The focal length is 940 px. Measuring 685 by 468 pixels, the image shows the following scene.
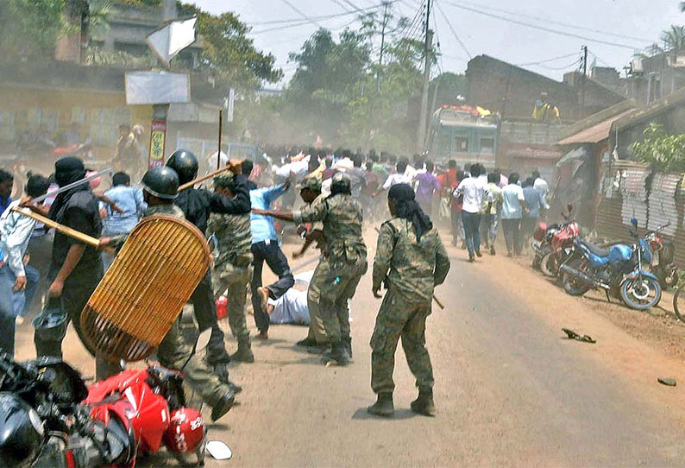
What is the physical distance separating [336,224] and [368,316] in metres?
2.94

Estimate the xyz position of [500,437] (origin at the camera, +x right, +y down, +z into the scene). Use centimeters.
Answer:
(107, 137, 638)

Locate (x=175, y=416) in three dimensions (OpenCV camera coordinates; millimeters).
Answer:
(-934, 1021, 5281)

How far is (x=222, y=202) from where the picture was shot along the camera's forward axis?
6.73 meters

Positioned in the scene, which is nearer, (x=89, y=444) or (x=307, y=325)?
(x=89, y=444)

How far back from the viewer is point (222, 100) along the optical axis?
36.4 meters

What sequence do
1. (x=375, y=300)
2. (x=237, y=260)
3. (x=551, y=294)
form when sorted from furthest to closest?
(x=551, y=294) > (x=375, y=300) > (x=237, y=260)

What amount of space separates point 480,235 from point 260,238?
401 inches

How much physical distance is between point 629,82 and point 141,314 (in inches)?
2220

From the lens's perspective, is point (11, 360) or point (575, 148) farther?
point (575, 148)

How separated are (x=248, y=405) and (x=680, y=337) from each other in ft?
23.1

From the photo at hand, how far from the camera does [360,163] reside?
21.1 metres

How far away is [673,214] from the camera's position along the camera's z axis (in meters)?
17.2

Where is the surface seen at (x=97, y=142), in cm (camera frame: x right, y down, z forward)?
(-820, -304, 3155)

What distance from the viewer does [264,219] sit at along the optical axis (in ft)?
29.5

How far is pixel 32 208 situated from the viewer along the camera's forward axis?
236 inches

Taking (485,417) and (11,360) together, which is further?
(485,417)

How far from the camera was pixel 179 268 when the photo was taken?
17.4ft

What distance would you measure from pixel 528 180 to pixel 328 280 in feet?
39.6

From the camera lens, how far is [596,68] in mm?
60531

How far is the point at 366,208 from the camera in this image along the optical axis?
890 inches

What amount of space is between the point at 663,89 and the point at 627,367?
3614 cm

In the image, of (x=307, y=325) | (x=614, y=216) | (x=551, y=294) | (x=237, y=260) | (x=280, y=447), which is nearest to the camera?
(x=280, y=447)
